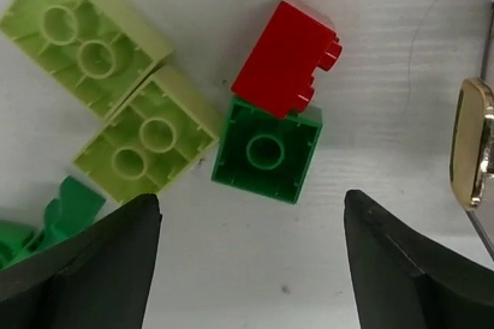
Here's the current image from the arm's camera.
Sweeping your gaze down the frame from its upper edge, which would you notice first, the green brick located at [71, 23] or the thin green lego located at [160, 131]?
the green brick

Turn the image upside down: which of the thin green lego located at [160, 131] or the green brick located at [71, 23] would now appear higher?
the thin green lego

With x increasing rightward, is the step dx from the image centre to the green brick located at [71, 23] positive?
no

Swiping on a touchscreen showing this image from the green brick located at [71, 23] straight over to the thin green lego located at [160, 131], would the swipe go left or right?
right

